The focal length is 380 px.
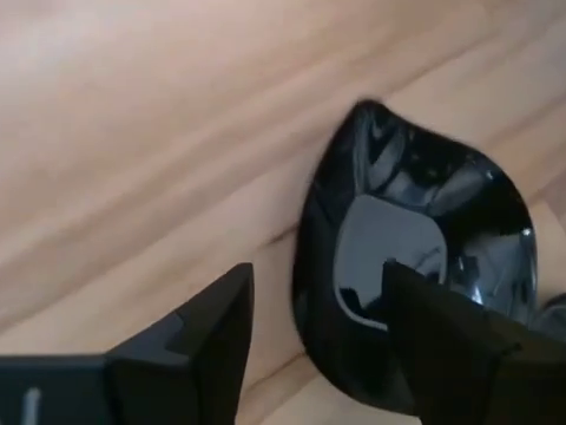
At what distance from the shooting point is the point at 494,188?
130mm

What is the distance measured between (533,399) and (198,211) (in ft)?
0.344

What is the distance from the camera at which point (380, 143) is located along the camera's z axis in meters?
0.129

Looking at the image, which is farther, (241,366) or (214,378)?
(241,366)

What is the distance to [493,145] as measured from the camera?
0.160 metres

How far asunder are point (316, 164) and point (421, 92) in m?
0.056

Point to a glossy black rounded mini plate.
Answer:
[413,260]

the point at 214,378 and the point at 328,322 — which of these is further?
the point at 328,322

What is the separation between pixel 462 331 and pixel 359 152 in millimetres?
73

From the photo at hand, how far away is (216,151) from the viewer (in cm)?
13.4

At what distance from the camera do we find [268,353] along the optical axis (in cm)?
12.9

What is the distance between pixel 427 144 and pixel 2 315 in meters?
0.144

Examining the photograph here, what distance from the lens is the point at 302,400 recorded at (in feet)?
0.423

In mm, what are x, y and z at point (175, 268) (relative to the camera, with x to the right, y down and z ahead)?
(-36, 19, 126)

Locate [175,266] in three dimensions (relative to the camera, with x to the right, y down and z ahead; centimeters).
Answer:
(-3.6, 1.8, 12.6)

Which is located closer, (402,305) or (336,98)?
(402,305)

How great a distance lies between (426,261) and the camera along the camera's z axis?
0.123 m

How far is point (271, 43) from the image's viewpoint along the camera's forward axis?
0.144 meters
